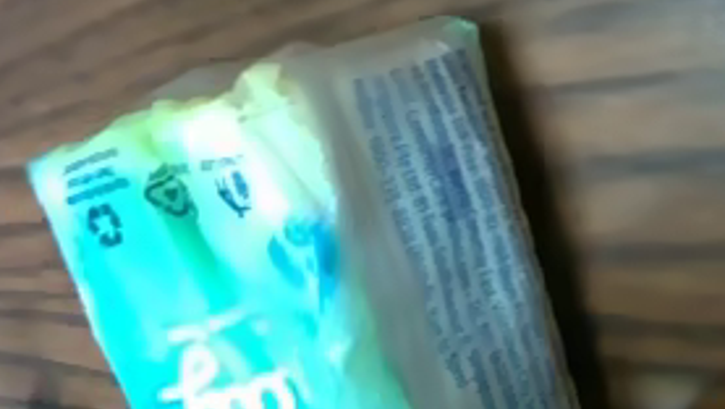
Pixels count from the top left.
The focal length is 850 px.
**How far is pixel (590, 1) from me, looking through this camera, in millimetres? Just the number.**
81

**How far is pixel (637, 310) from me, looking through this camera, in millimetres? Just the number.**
89

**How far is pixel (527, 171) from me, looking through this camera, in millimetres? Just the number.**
92

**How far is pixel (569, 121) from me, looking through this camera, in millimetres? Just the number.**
87

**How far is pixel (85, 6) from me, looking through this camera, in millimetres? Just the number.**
127

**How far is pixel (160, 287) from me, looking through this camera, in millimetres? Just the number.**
95

